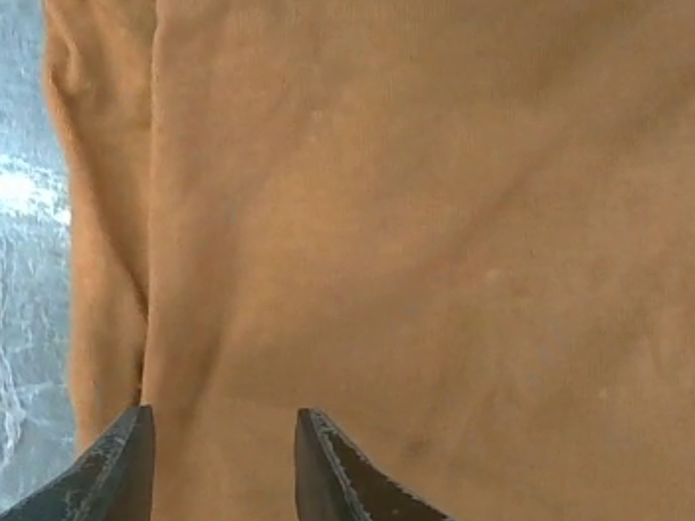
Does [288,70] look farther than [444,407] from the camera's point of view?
No

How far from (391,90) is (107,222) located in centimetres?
6.0

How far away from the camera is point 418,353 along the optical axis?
0.545ft

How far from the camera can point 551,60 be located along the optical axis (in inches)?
6.11

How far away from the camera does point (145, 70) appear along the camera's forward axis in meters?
0.148

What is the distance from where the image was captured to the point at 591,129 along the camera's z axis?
16.0 centimetres

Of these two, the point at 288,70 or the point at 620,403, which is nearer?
the point at 288,70

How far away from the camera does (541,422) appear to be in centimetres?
17.1

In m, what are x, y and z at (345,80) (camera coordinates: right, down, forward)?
(-0.001, -0.034, 0.150)

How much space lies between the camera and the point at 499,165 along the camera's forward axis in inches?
6.27

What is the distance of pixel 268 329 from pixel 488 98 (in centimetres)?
6.2

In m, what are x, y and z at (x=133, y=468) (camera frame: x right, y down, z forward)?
(-0.032, 0.031, 0.112)

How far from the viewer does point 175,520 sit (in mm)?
166

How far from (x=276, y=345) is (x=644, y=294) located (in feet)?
0.248

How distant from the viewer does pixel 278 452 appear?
167 mm

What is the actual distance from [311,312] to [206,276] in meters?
0.023

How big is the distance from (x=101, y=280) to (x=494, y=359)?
3.27 inches

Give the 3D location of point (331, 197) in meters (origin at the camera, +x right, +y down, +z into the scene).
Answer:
(-0.003, -0.012, 0.156)

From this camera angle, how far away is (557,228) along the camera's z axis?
0.163m
